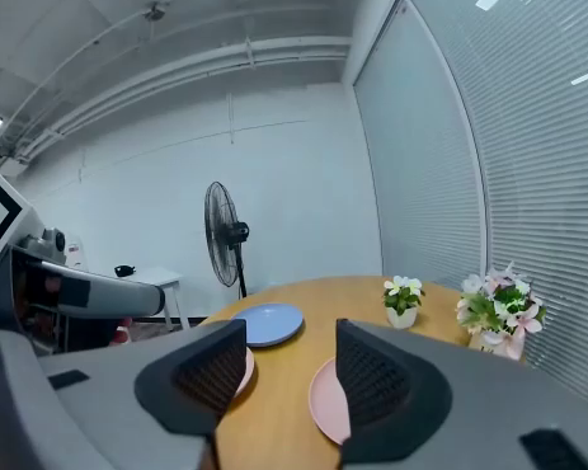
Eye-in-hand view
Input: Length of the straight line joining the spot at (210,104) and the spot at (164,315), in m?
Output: Roughly 2.65m
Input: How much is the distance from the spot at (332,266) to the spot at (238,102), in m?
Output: Roughly 2.13m
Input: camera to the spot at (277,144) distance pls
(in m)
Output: Roughly 1.91m
